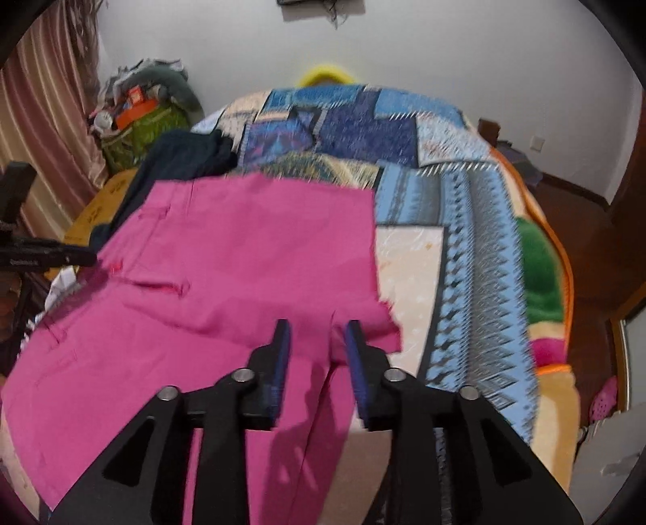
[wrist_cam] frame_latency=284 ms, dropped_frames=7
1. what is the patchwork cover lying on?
a bed
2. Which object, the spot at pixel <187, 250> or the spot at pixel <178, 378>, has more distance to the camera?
the spot at pixel <187, 250>
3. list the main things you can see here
pink pants, patchwork bedspread, striped curtain, dark cloth, black grippers
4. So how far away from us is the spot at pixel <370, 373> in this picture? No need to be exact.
0.08 m
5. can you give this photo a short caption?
robot grippers over clothing on a bed
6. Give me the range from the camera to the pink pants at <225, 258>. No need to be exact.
0.25 m
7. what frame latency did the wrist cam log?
the wrist cam logged a frame latency of 284 ms.
